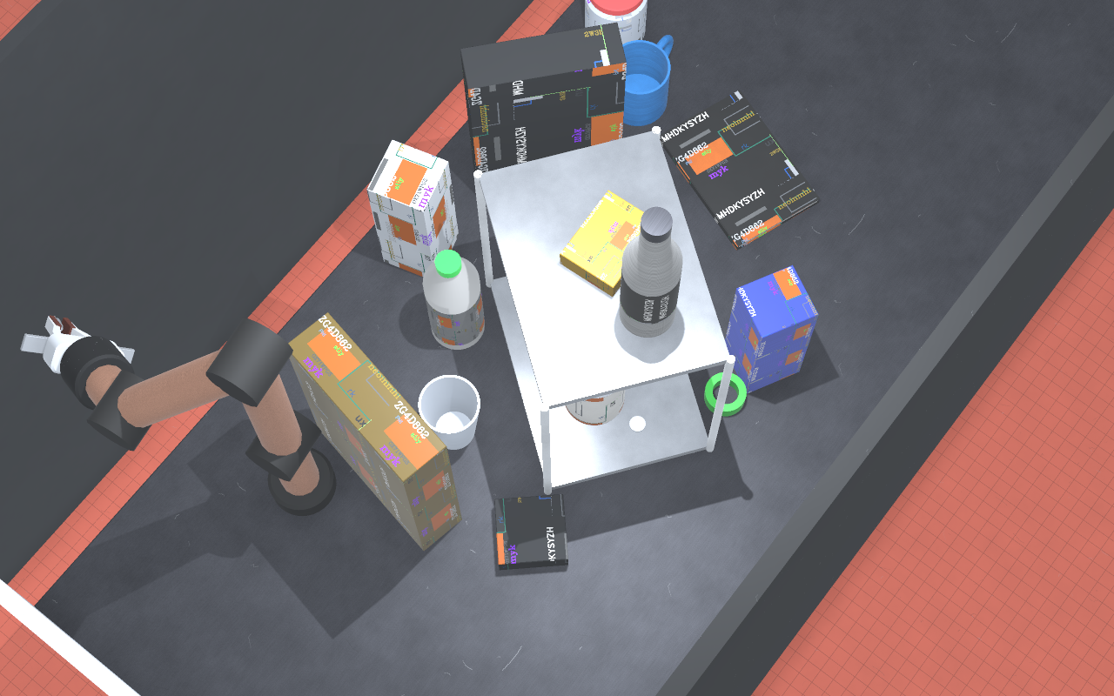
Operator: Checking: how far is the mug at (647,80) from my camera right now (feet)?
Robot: approx. 7.9 ft
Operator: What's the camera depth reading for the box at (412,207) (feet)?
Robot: approx. 7.0 ft
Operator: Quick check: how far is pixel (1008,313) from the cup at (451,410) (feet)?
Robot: approx. 2.2 ft
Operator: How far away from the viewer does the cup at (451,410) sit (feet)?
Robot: approx. 7.4 ft
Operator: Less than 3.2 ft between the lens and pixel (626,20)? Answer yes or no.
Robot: no
